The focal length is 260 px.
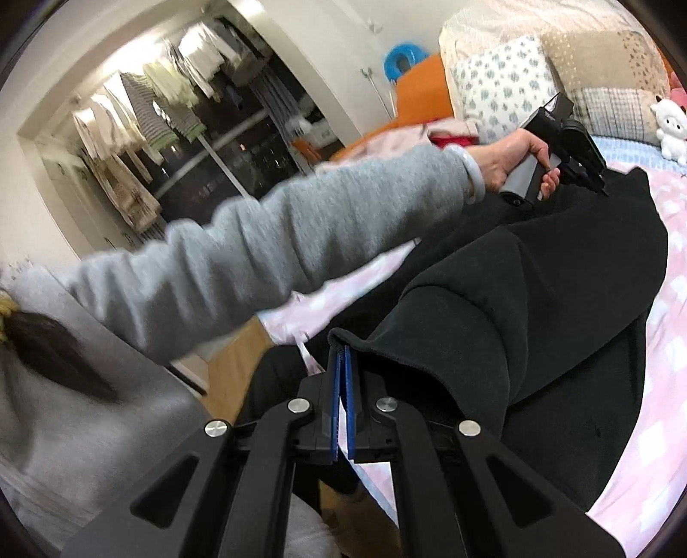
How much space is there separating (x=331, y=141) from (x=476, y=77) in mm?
1492

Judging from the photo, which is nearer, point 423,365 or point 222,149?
point 423,365

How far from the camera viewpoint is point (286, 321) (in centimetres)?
59.4

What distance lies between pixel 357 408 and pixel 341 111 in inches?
68.92

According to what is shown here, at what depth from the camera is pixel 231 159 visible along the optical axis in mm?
2485

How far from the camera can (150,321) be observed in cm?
19.7

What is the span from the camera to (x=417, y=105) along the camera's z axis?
3.453ft

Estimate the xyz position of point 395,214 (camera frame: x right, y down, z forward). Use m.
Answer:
(0.049, -0.068, 0.243)

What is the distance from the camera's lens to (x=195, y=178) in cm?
230.6

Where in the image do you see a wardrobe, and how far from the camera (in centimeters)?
(150, 112), 120.8 centimeters

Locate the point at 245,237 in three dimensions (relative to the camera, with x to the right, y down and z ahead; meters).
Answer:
(-0.091, -0.046, 0.232)

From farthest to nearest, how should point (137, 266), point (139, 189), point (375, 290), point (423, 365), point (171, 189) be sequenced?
point (171, 189), point (139, 189), point (375, 290), point (137, 266), point (423, 365)

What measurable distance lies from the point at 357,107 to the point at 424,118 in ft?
1.823

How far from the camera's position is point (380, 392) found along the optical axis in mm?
86

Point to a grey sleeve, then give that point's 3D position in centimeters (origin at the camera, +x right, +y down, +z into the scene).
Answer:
(279, 240), at (-5.9, -4.2, 23.6)

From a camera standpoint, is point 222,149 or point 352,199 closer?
point 352,199

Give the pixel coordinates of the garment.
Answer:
(536, 300)

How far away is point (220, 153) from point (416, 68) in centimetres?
225.5

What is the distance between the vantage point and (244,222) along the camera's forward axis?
234 mm

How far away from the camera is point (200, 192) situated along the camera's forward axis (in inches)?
93.59
